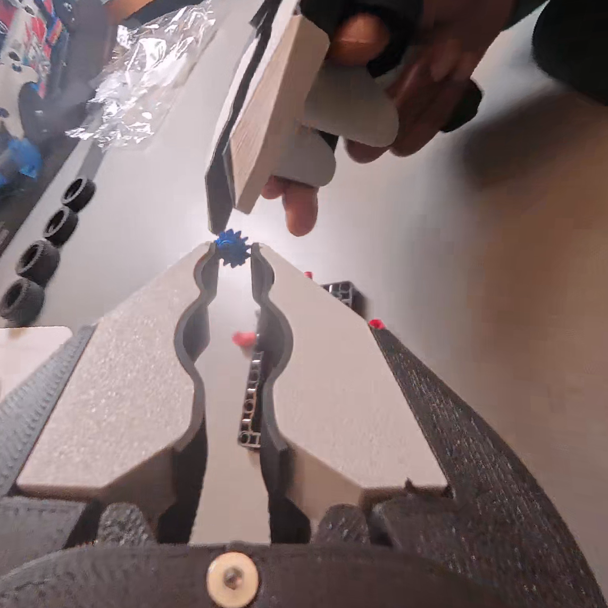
Find the distance between the grey table at (499, 330) and the camera.
=> I'd say 19.8 centimeters.
depth of the black beam at (250, 401)
=> Looks like 22.3 centimeters.
Distance from the grey table at (499, 330) to the plastic bag at (151, 75)?
=> About 48.8 centimeters.
What's the camera depth reading for the plastic bag at (151, 75)?
=> Approximately 48.7 centimeters.
For this image, determine the depth of the surface at (296, 458).
=> Maybe 7.1 centimeters.
